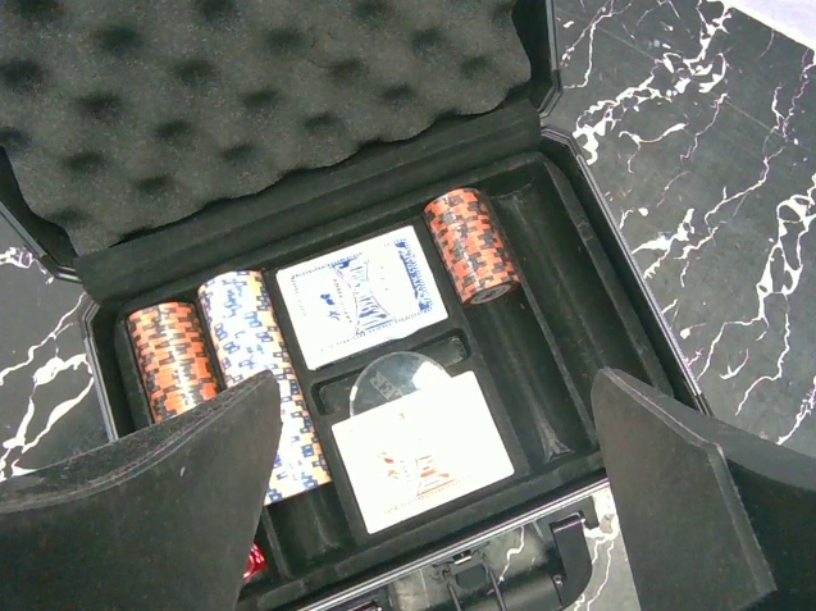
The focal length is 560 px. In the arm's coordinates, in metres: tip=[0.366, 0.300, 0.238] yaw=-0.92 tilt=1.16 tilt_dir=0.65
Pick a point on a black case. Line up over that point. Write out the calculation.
Black case: pixel (578, 325)
Spot straight below the gripper: (440, 429)
Error right in the image ≈ 0.091 m
Error up in the image ≈ 0.067 m
Image right, in the arm's axes = (cos(yaw), sin(yaw)) = (cos(-0.92), sin(-0.92)) = (0.606, -0.796)
Image up, in the arm's axes = (-sin(yaw), cos(yaw)) = (0.796, 0.606)
Move = error right * image right + error up * image up = 0.091 * (0.606, -0.796) + 0.067 * (0.796, 0.606) = (0.108, -0.032) m
Goal = tip + move = (0.366, 0.300) + (0.108, -0.032) = (0.474, 0.268) m
Distance to move = sqrt(0.108^2 + (-0.032)^2) = 0.113 m
Lined up before the move (within 0.02 m)? 0.113 >= 0.02, so no
